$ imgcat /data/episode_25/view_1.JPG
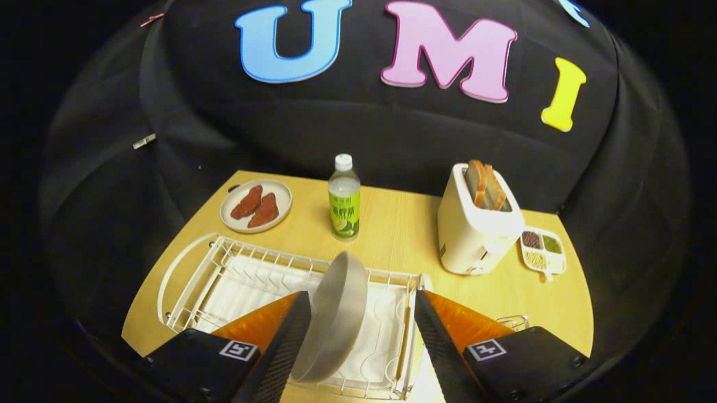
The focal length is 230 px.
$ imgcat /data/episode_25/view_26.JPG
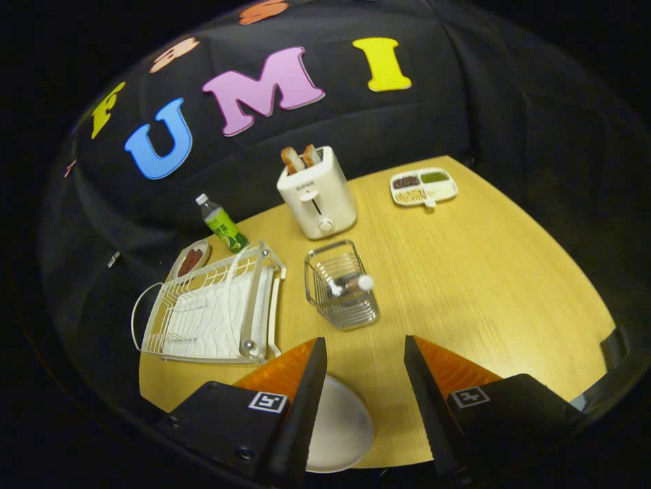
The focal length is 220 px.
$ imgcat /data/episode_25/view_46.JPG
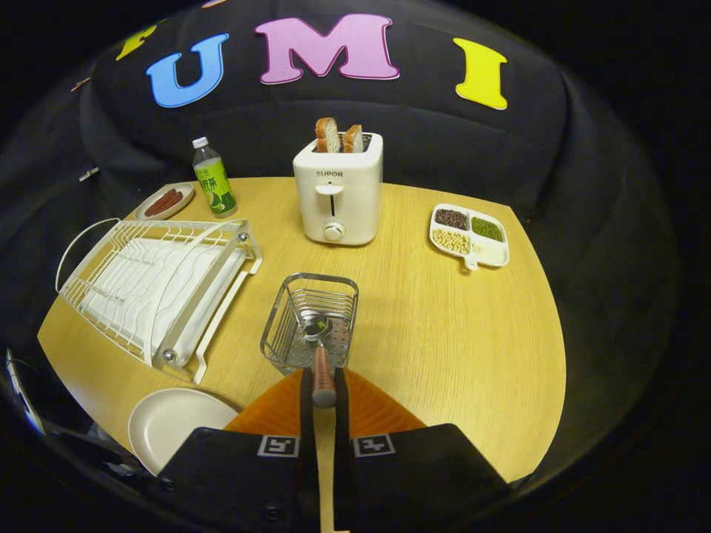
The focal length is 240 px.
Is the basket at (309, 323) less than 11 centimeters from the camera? No
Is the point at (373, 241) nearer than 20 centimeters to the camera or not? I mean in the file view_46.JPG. No
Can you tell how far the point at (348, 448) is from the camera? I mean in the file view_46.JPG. The camera is 6.1 centimeters from the point at (348, 448).
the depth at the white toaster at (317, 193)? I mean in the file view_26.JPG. Around 40.2 centimeters.
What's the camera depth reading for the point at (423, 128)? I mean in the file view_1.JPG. I'd estimate 56.0 centimeters.
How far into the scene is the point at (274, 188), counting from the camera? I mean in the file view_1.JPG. About 59.6 centimeters.
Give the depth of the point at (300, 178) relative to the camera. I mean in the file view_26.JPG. About 39.5 centimeters from the camera.
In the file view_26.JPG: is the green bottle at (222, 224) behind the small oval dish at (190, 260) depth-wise No
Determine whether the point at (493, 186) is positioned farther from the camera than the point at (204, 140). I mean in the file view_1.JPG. No
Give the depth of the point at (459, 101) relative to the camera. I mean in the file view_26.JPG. Roughly 55.0 centimeters.
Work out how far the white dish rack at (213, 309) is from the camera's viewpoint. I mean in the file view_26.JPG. 44.3 centimeters, roughly.
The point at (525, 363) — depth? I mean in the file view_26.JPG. I'd estimate 13.8 centimeters.
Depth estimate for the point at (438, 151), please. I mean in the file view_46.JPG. Looks like 56.5 centimeters.
